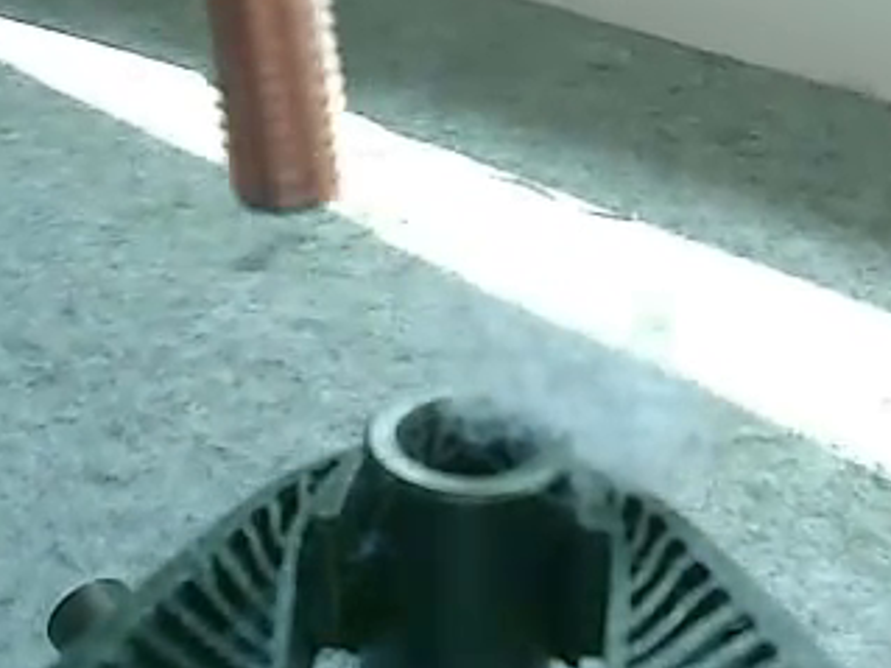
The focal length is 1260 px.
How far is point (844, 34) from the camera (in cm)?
48.7
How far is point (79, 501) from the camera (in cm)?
29.7
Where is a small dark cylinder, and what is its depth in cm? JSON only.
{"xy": [462, 476], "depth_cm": 12.0}
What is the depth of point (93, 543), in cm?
28.6
